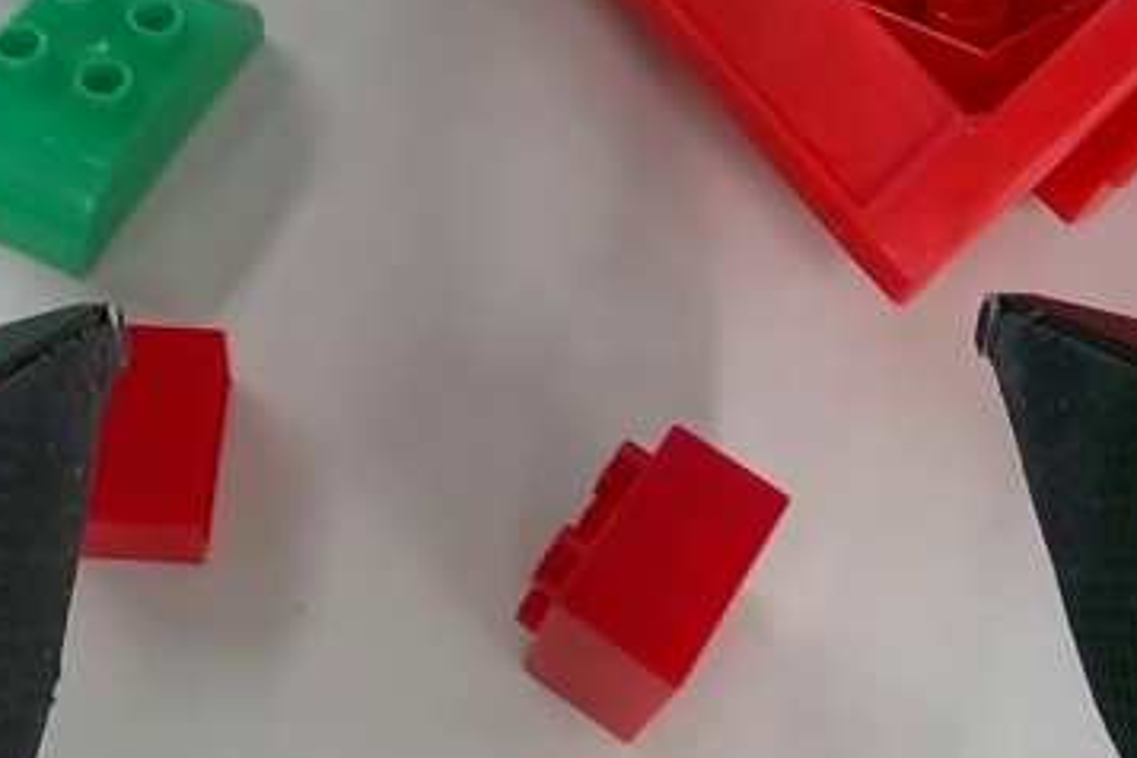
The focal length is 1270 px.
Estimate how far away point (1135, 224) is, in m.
0.241
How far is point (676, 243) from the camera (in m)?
0.228
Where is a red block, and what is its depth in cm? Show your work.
Location: (635, 587)
Opposite edges: (563, 696), (722, 454)
Apparent size = sqrt((722 - 563)**2 + (696 - 454)**2) = 290 px
Physical size ~ 4.1 cm
Distance = focal length * physical size / apparent size = 1270 * 4.1 / 290 = 18.0 cm
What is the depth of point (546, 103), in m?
0.243
